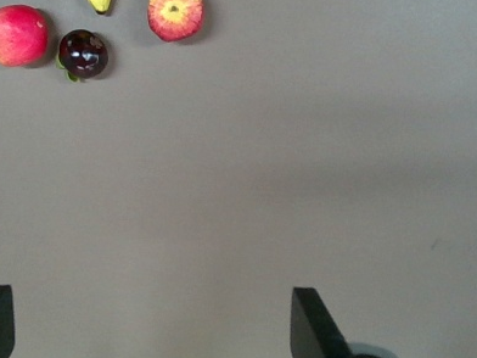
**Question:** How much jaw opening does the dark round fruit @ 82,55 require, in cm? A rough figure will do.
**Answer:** The width of the dark round fruit @ 82,55 is 6 cm.

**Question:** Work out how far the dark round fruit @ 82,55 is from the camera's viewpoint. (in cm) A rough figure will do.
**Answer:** The dark round fruit @ 82,55 has a depth from the camera of 57 cm.

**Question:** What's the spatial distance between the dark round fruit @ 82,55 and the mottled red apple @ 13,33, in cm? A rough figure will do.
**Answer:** In the real scene, the dark round fruit @ 82,55 and the mottled red apple @ 13,33 are separated by 8 cm, point to point.

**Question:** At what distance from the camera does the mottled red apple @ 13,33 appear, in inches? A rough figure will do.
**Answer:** The z-distance from the camera to the mottled red apple @ 13,33 is 22 in.

